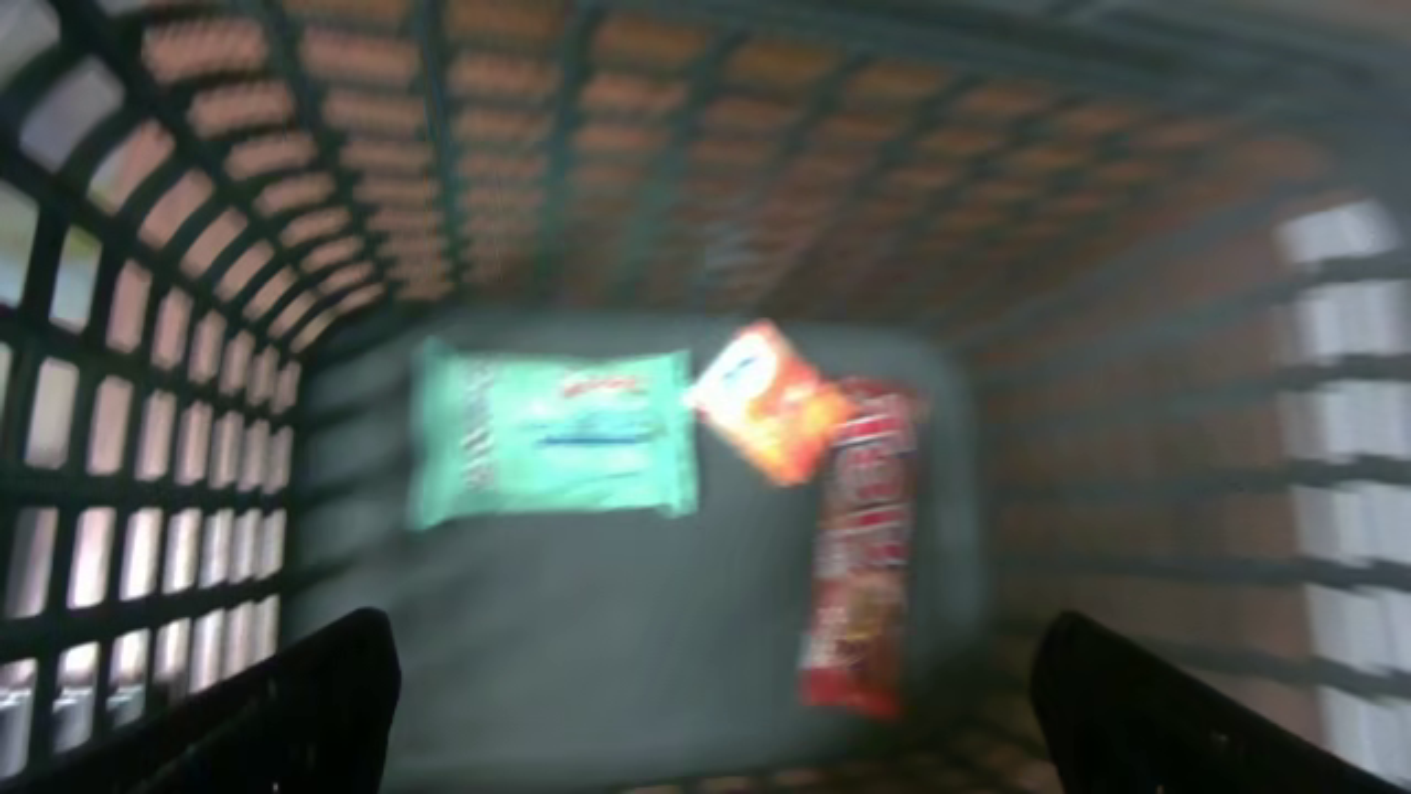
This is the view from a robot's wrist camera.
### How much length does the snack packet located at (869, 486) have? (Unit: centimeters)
around 17.4 cm

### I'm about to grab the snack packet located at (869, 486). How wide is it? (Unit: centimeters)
around 5.0 cm

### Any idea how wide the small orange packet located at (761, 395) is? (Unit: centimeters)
around 7.8 cm

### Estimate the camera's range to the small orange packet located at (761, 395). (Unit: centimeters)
around 37.3 cm

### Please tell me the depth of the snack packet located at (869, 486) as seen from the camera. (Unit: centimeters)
around 39.0 cm

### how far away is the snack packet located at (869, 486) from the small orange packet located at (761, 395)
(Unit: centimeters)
around 8.0 cm

